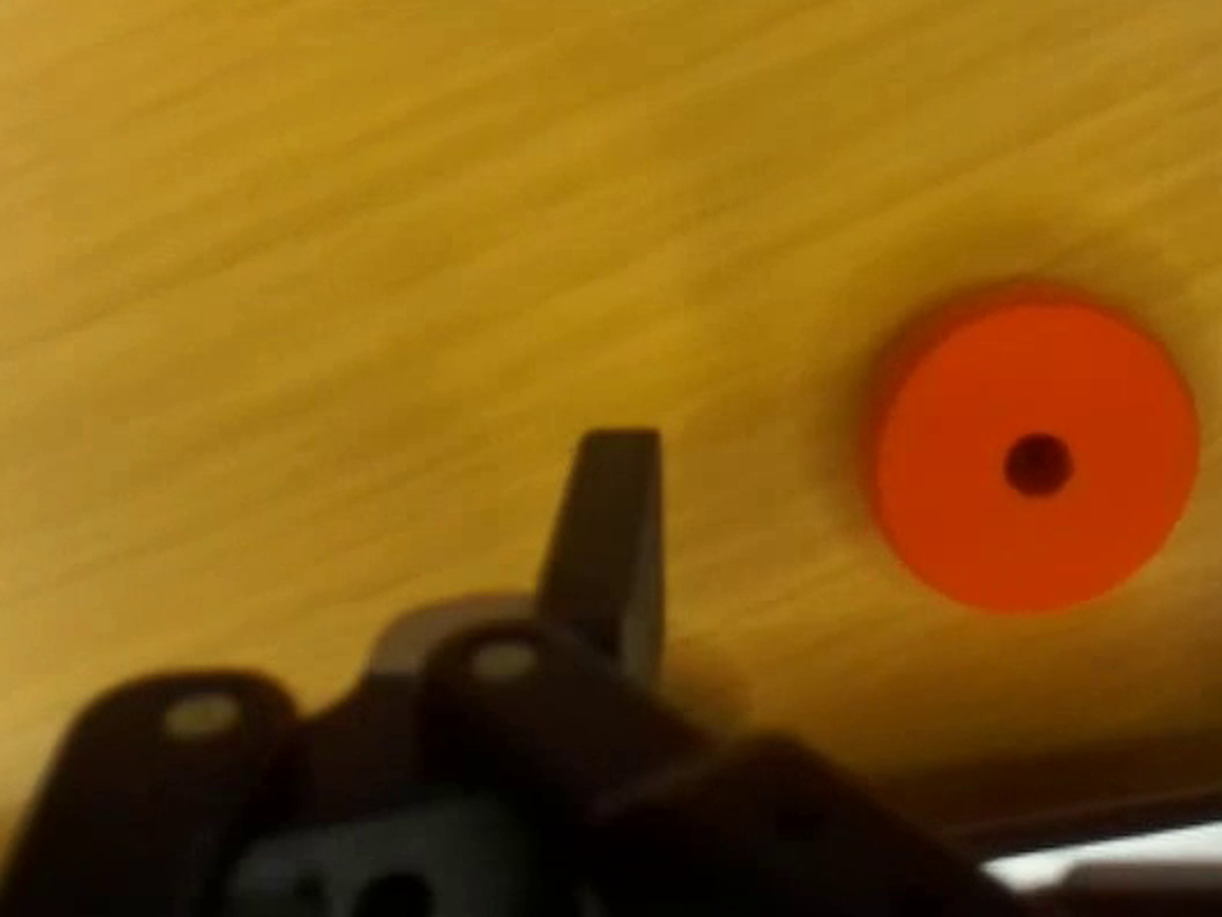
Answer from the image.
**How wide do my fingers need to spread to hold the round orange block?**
Around 3.6 centimetres, I'd say.

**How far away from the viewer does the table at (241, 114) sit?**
Depth: 17.3 centimetres.

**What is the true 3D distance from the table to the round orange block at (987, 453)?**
Around 8.5 centimetres, point to point.

